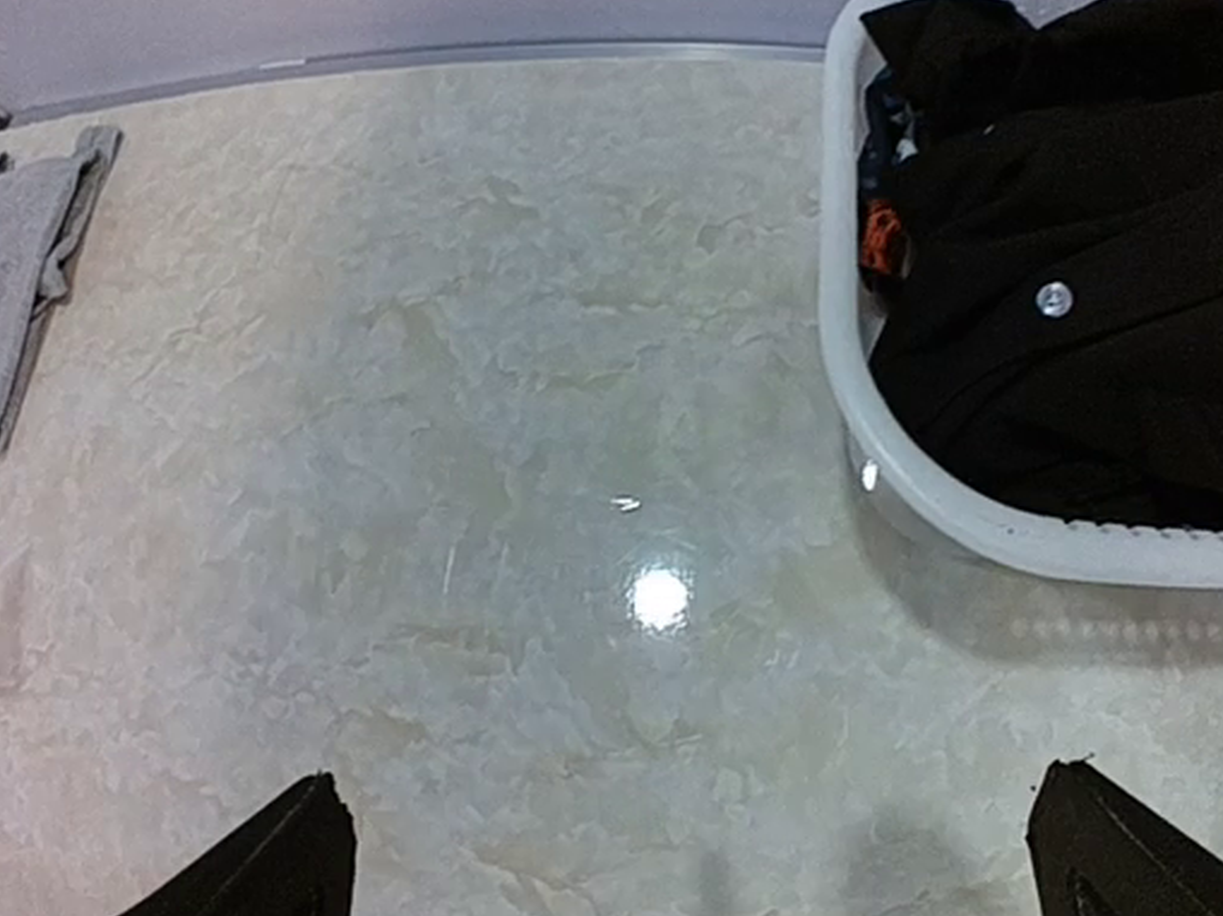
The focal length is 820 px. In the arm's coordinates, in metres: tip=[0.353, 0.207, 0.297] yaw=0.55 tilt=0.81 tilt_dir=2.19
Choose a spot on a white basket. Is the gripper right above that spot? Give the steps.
White basket: pixel (907, 484)
Where the gripper would land: (741, 749)
Offset right in the picture ≈ 0.058 m
Offset up in the picture ≈ 0.084 m
Picture right, in the arm's axes = (cos(yaw), sin(yaw)) = (cos(0.55), sin(0.55)) = (0.853, 0.523)
Picture up, in the arm's axes = (-sin(yaw), cos(yaw)) = (-0.523, 0.853)
Move = offset right × picture right + offset up × picture up = 0.058 × (0.853, 0.523) + 0.084 × (-0.523, 0.853) = (0.006, 0.102) m
New position = tip + move = (0.353, 0.207) + (0.006, 0.102) = (0.359, 0.309) m
Distance to move = √(0.006² + 0.102²) = 0.102 m
Lined up (within 0.02 m)? 0.102 ≥ 0.02, so no
